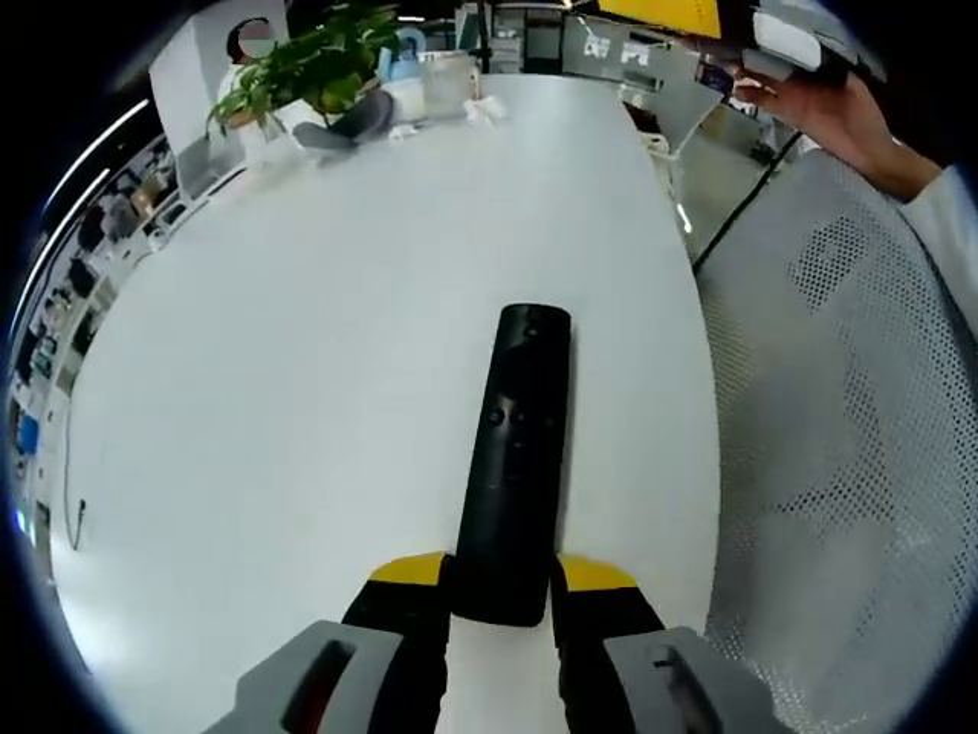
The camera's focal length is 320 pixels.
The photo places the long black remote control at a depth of ten centimetres.
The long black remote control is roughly three centimetres across.
